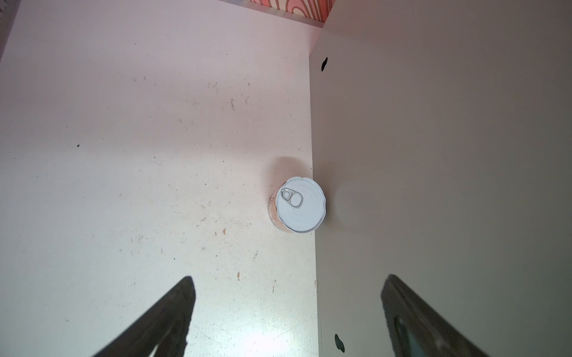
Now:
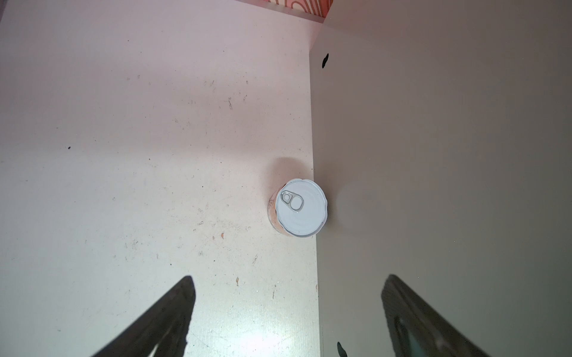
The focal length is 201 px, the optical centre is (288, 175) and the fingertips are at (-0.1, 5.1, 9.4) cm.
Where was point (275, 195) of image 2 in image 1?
[275, 193]
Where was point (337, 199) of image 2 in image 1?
[336, 197]
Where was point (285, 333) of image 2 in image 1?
[284, 327]
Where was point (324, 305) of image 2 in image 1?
[322, 300]
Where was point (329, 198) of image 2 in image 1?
[328, 196]
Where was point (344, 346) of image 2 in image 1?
[341, 338]
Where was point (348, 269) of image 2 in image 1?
[346, 264]
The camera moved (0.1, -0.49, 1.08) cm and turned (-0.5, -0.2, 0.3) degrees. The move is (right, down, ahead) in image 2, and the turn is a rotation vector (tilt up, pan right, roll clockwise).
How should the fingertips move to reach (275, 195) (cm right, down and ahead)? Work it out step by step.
In image 1: (275, 193)
Lens distortion: small
Corrected for the turn = (275, 193) rotated by (0.5, 0.2, -0.3) degrees = (276, 191)
Parallax in y = 191 - 195 = -4 px, too small to triangulate
Depth ≈ 29.5 cm
Right of the camera = (x - centre x) · depth / focal length = (275 - 288) · 29.5 / 201 = -1.9 cm
Down from the camera = (y - centre y) · depth / focal length = (195 - 175) · 29.5 / 201 = 2.9 cm
From the fingertips = (right, down, depth) - fingertips = (-1.9, 2.9, 29.5) - (-0.1, 5.1, 9.4) = (-1.8, -2.2, 20.1) cm
Between the fingers? no
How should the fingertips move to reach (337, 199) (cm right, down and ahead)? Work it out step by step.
In image 1: (336, 197)
Lens distortion: small
Corrected for the turn = (336, 197) rotated by (0.5, 0.2, -0.3) degrees = (337, 195)
Parallax in y = 195 - 199 = -4 px, too small to triangulate
Depth ≈ 27.5 cm
Right of the camera ≈ 6.8 cm
Down from the camera ≈ 3.1 cm
From the fingertips = (right, down, depth) - fingertips = (6.8, 3.1, 27.5) - (-0.1, 5.1, 9.4) = (6.9, -2.0, 18.1) cm
Between the fingers? no
